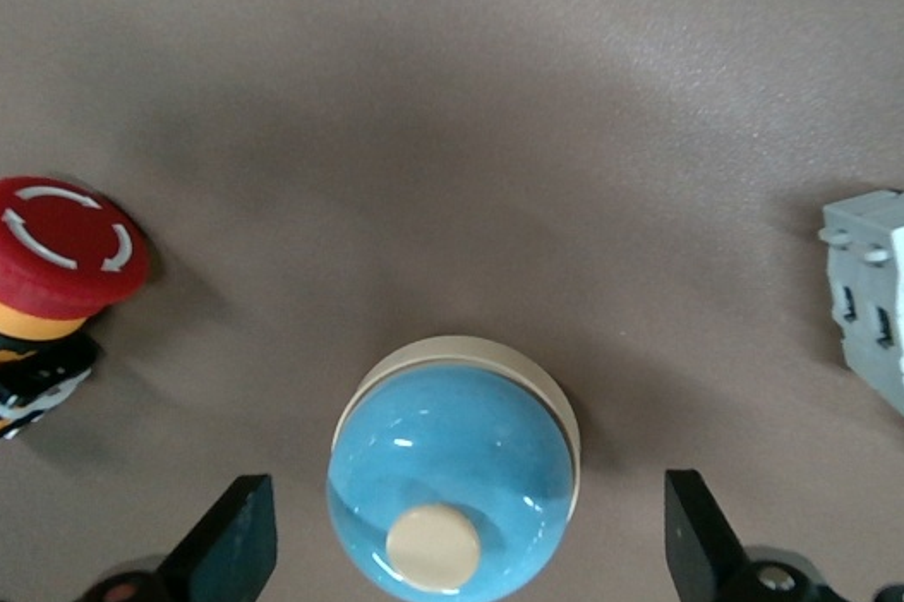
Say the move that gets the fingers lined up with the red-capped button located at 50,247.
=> 9.1 centimetres to the left and 6.1 centimetres up
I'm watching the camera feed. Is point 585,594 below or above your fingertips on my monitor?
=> below
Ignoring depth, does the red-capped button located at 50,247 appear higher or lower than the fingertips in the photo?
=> higher
